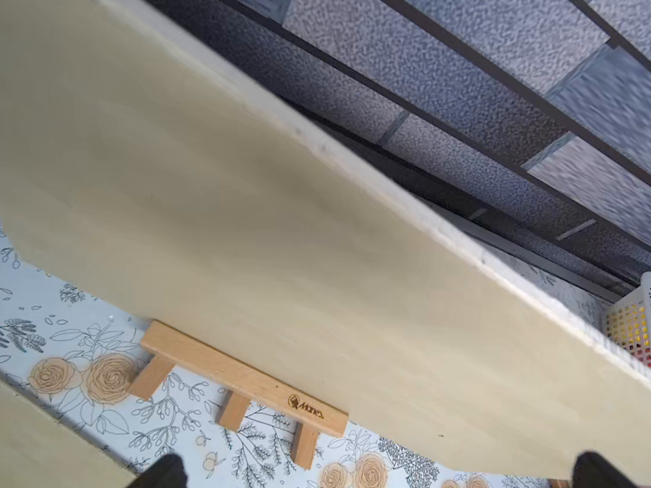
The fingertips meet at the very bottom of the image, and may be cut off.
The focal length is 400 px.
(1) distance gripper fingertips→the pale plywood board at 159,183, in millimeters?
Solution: 122 mm
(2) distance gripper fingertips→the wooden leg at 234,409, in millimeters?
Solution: 316 mm
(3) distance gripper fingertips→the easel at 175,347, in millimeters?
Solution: 265 mm
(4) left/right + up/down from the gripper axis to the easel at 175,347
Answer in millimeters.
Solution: left 155 mm / down 119 mm
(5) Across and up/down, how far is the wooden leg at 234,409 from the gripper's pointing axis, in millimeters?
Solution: left 131 mm / down 206 mm
